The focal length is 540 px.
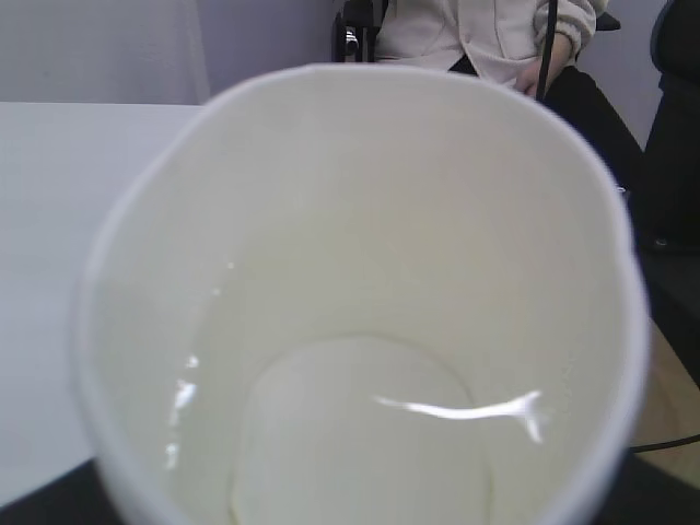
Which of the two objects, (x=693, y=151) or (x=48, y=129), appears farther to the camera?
(x=48, y=129)

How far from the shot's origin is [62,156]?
54.5cm

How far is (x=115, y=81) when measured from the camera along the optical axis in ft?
3.418

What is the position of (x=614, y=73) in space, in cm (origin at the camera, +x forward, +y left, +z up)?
(147.1, -71.5, 46.4)

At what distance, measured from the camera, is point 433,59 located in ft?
3.771

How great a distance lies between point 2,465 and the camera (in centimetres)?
26.4

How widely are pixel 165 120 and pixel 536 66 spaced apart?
0.778 m

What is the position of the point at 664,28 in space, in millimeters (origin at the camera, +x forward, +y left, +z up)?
(349, -202, 139)

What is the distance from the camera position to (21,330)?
13.53 inches

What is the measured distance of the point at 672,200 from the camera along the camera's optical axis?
0.391 m

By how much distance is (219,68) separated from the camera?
4.711ft

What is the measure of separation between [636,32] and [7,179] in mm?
1466

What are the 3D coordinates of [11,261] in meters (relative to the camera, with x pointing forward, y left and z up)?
(0.403, 0.251, -0.013)

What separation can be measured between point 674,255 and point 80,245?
0.448m

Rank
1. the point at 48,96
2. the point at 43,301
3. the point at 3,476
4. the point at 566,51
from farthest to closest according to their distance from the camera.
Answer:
the point at 566,51
the point at 48,96
the point at 43,301
the point at 3,476

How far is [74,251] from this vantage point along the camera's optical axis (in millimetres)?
415

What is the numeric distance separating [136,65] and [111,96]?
9.6cm

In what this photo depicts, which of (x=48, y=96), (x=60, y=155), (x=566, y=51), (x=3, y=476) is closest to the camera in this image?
(x=3, y=476)

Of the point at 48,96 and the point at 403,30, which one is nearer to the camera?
the point at 48,96

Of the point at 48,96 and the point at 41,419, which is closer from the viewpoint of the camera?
the point at 41,419

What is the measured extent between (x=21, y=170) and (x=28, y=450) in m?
0.341

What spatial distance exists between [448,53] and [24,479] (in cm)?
107.6

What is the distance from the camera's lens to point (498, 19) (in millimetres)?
1117
